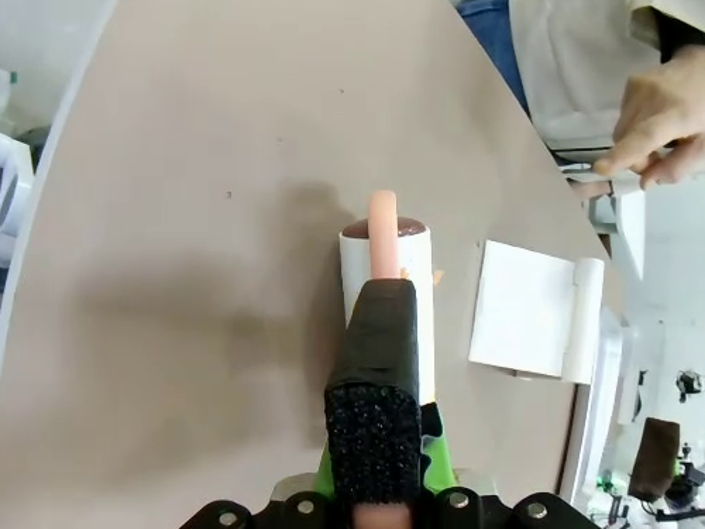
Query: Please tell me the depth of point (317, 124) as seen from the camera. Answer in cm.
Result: About 25.5cm.
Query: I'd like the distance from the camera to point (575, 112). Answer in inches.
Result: About 25.6in.
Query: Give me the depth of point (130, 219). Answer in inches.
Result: About 6.9in.
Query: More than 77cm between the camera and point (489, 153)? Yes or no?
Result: No.
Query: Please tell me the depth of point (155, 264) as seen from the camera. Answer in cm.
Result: About 18.5cm.
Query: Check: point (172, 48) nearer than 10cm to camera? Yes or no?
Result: No.
